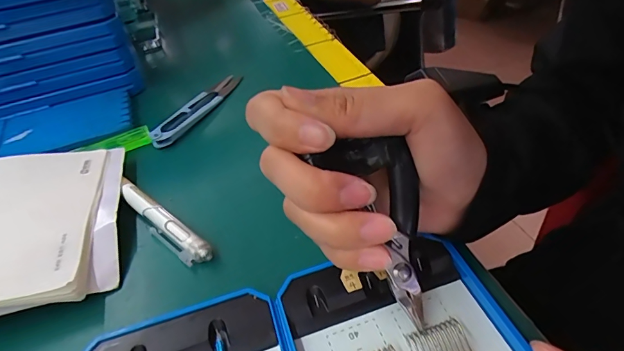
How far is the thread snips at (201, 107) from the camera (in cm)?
33.9
